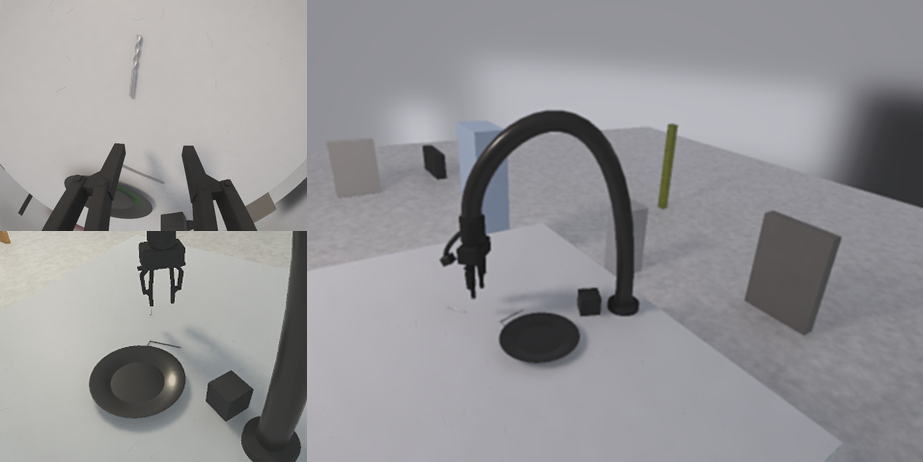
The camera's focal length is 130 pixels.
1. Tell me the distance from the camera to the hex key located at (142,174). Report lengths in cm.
18.2
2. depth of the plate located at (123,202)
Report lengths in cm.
23.3
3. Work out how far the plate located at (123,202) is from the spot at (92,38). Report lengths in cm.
29.2
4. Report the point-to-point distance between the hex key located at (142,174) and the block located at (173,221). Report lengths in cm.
18.3
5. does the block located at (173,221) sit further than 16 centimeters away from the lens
Yep.
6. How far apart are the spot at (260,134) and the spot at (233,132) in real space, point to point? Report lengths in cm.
5.6
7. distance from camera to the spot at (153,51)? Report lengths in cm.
11.0
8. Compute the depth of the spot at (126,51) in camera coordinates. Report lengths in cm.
11.1
